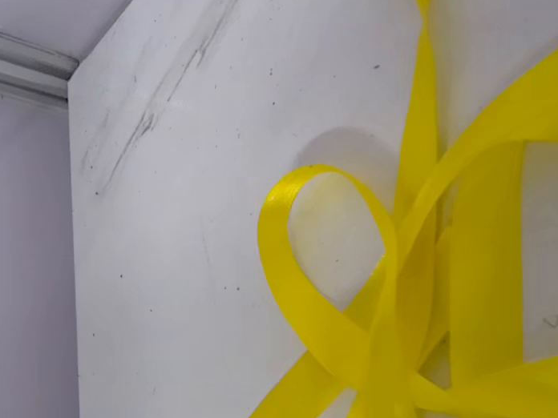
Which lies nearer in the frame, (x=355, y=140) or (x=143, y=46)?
(x=355, y=140)

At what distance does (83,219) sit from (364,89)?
254mm

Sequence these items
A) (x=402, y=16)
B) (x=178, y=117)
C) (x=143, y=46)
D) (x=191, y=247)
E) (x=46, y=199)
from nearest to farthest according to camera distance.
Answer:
1. (x=402, y=16)
2. (x=191, y=247)
3. (x=178, y=117)
4. (x=143, y=46)
5. (x=46, y=199)

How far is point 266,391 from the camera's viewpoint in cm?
23.8

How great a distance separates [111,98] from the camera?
0.386 meters

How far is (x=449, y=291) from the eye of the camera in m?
0.179

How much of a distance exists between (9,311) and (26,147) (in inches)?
5.38

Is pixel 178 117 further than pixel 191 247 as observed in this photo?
Yes

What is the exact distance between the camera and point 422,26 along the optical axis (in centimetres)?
21.1

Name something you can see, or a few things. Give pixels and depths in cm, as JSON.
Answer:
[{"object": "yellow ribbon", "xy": [403, 350], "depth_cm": 18.2}]

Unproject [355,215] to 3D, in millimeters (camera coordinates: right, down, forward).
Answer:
(28, 4, 219)

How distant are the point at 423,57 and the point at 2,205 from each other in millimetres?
352

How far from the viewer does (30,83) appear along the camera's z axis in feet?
1.521

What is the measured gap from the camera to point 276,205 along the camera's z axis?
24.3cm

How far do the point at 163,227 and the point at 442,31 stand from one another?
0.585 ft

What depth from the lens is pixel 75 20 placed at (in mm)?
439

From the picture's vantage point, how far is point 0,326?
1.262 feet

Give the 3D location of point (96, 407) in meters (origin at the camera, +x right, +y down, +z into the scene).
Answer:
(-0.129, 0.131, 0.351)
